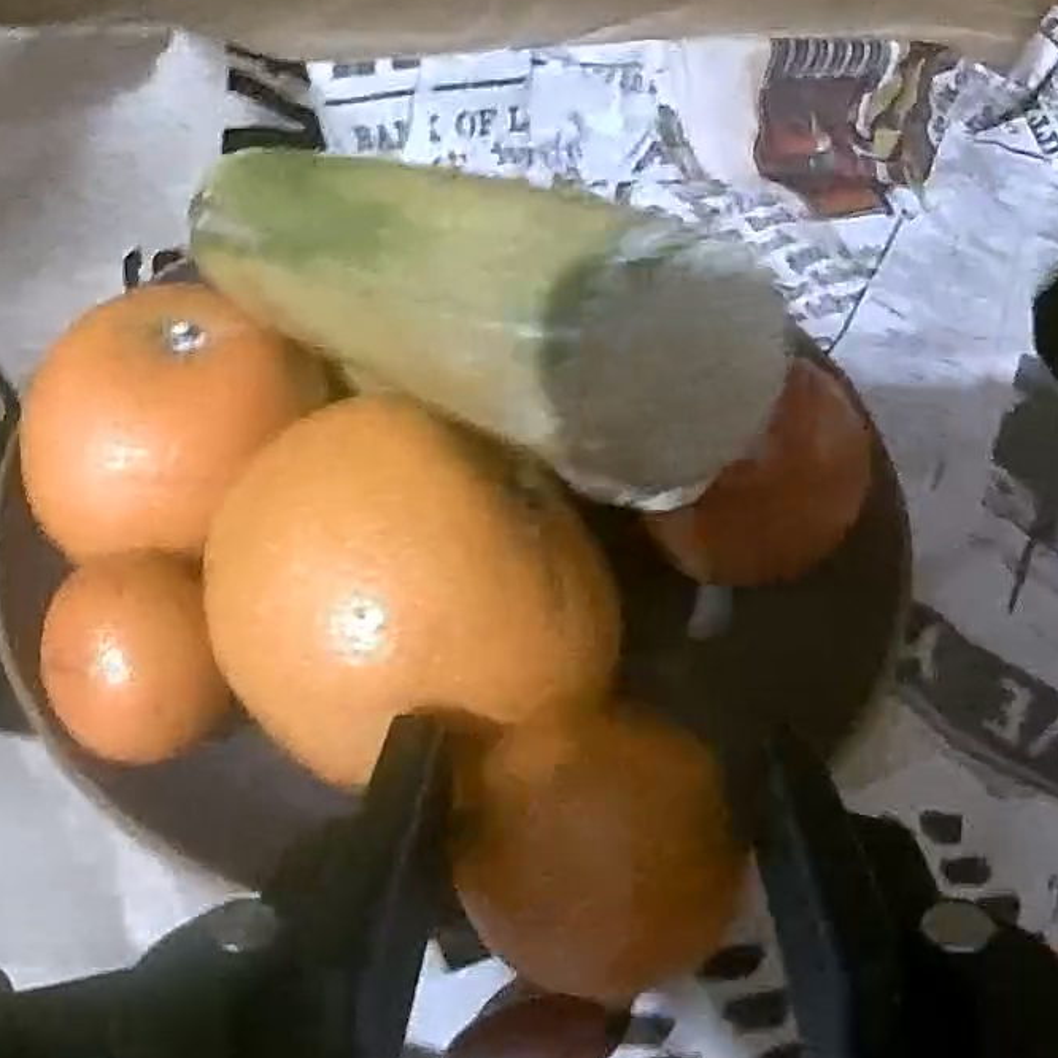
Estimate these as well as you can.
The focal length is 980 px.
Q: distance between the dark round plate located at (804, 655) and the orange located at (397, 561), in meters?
approx 0.094 m

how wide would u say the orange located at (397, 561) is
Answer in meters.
Best guess: 0.057 m.

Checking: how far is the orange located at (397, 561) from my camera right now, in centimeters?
Approximately 12.6 cm.

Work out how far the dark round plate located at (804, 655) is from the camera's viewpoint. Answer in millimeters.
It's roughly 189 mm from the lens.

